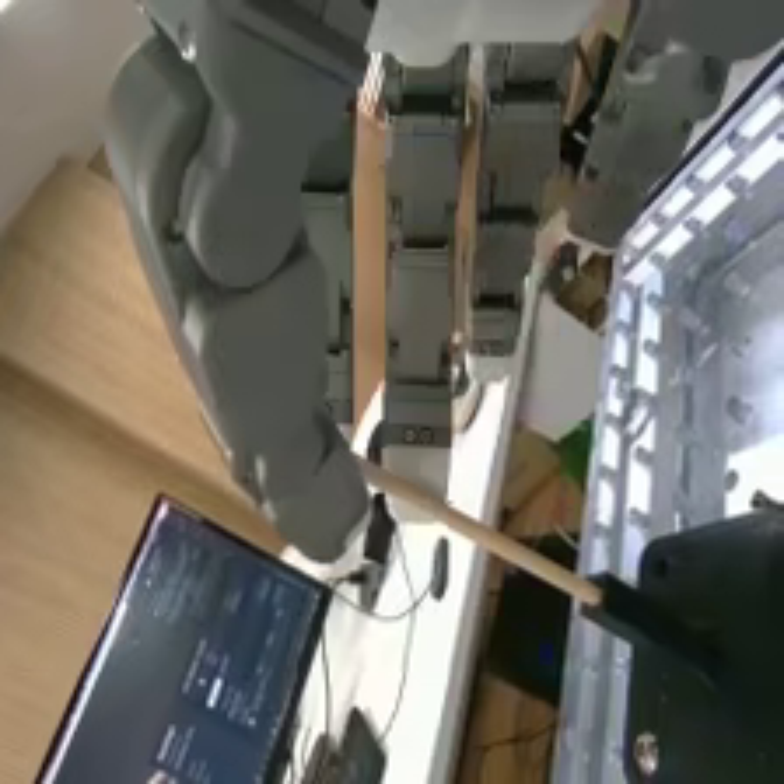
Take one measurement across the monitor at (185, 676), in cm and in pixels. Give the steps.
True size ≈ 31.4 cm
Edge pixels: (104, 641), (290, 721)
Size in the image = √((290 - 104)² + (721 - 641)²) = 202 px
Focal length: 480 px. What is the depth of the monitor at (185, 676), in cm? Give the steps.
Depth = focal length · true size / size in the image = 480 · 31.4 / 202 = 74.6 cm
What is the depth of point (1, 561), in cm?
218.3
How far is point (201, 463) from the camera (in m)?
2.494
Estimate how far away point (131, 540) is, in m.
2.357
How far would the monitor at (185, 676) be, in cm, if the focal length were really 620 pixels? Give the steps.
Depth = focal length · true size / size in the image = 620 · 31.4 / 202 = 96.4 cm
